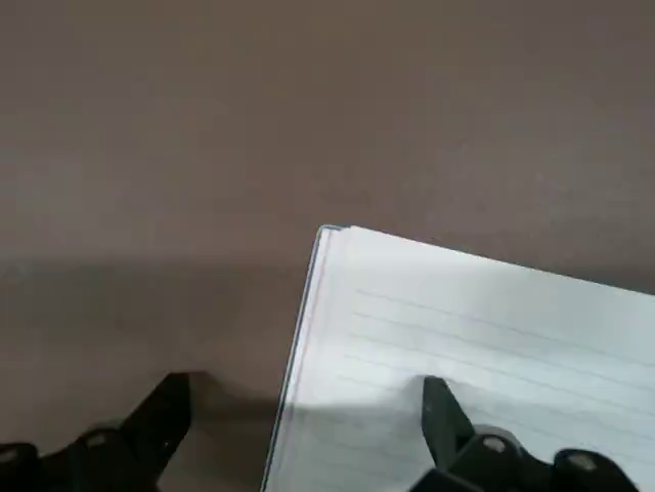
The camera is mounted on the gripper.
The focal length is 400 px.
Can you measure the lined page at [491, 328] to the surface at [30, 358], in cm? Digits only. 17.3
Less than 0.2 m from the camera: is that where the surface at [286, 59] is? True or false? true
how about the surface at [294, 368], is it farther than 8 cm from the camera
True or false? true
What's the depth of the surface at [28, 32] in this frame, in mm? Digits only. 150
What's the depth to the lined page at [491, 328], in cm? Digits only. 14.0
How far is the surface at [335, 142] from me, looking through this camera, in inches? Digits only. 5.8
